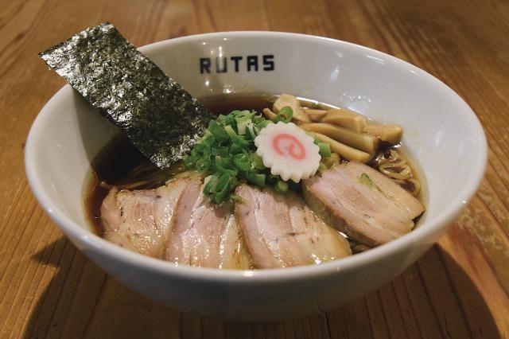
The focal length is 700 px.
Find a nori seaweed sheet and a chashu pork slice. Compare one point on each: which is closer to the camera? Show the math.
Nori seaweed sheet: at (131, 92), depth ~ 35.1 cm
Chashu pork slice: at (363, 202), depth ~ 31.0 cm
Compare the depths: 31.0 < 35.1
Closer to the camera: chashu pork slice
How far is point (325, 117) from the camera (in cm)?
37.3
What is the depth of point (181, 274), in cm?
22.8
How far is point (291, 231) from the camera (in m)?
0.29
